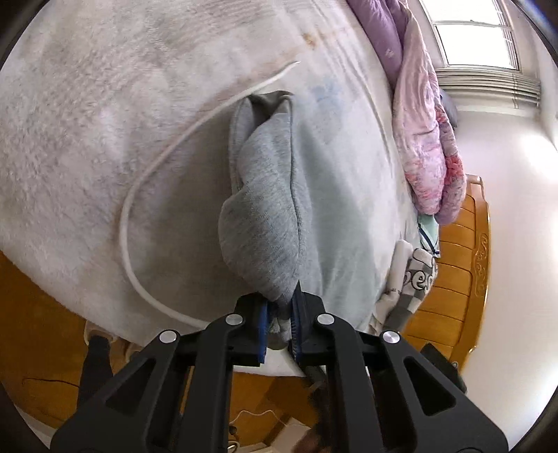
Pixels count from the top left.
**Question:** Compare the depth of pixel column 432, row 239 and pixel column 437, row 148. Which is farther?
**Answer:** pixel column 432, row 239

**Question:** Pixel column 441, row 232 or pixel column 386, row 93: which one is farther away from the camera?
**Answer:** pixel column 441, row 232

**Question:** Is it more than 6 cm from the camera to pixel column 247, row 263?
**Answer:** yes

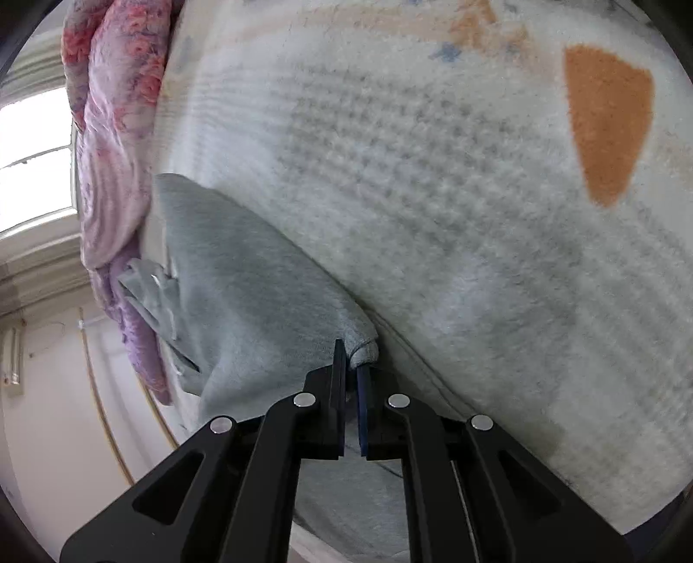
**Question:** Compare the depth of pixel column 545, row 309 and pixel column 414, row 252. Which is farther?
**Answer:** pixel column 414, row 252

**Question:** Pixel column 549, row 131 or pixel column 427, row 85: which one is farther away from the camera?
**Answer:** pixel column 427, row 85

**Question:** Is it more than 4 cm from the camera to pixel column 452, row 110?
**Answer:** yes

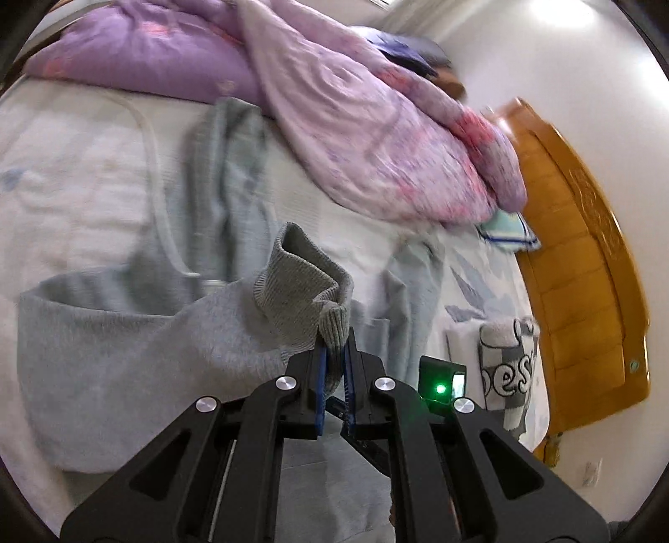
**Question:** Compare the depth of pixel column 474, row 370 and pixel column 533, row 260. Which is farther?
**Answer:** pixel column 533, row 260

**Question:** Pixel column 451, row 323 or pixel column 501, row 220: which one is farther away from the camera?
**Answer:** pixel column 501, row 220

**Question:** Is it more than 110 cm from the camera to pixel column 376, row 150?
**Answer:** no

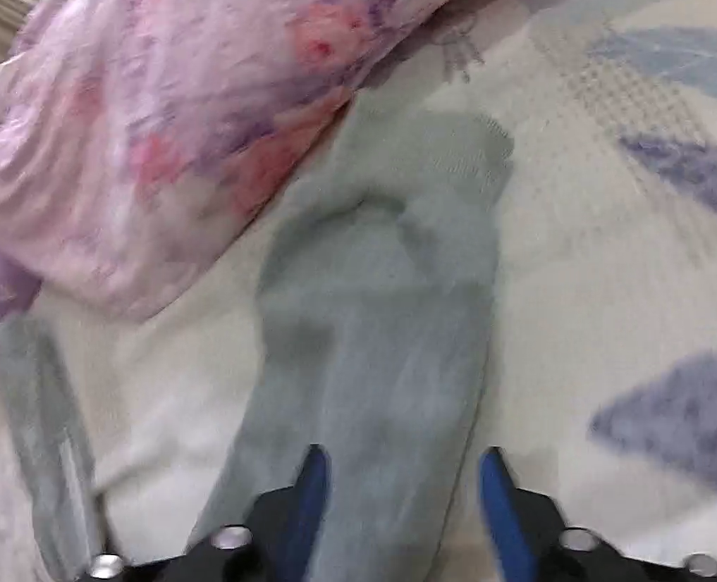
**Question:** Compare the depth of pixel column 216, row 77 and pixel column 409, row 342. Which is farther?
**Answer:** pixel column 216, row 77

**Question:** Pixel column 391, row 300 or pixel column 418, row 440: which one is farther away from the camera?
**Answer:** pixel column 391, row 300

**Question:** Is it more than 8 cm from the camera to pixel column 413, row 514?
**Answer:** yes

